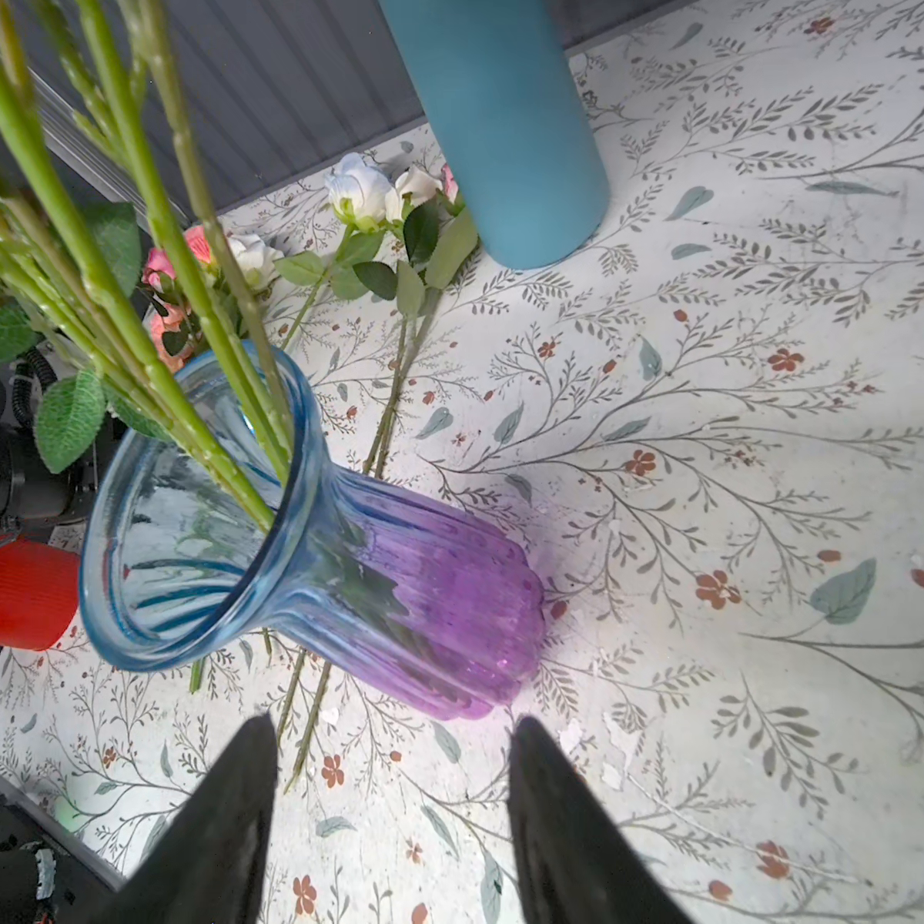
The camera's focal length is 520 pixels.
Distance and direction, both horizontal and vertical, from the gripper's aim to the teal cylinder vase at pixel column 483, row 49?
Answer: right 5.4 centimetres, then up 14.3 centimetres
From the fingertips, how far forward (along the gripper axis) is the teal cylinder vase?
Answer: approx. 28.1 centimetres
